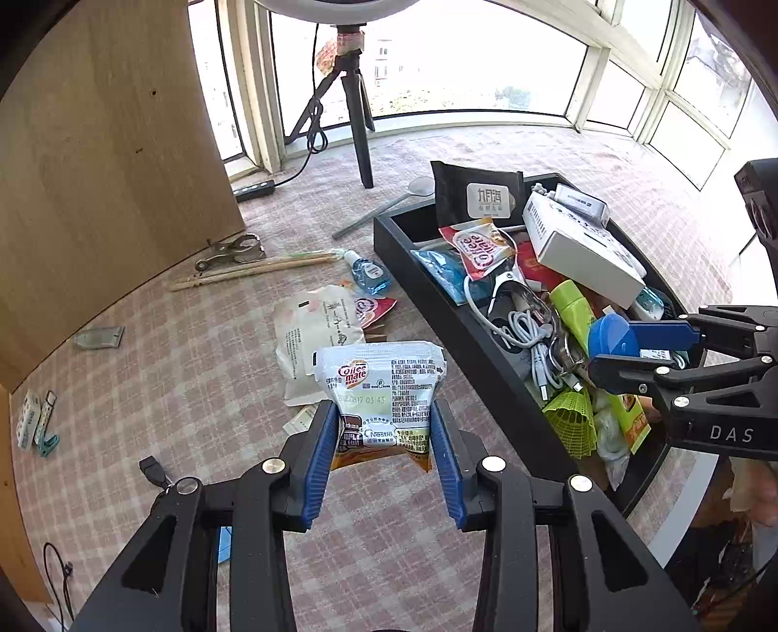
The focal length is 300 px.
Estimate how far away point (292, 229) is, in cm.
31.8
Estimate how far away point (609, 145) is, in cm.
62.5
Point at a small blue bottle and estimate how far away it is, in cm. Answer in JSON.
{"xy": [367, 272], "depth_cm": 26.9}
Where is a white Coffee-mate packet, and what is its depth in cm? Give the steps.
Location: (384, 384)
Endpoints: (377, 458), (380, 342)
Apparent span = √((380 - 377)² + (458 - 342)²) = 116 px
True span ≈ 4.7 cm
Distance from the camera = focal length × true span / apparent span = 300 × 4.7 / 116 = 12.2 cm
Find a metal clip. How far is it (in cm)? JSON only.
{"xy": [229, 253], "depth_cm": 27.8}
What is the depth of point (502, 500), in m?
0.061
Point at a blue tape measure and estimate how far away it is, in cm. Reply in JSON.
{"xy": [608, 336], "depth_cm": 13.2}
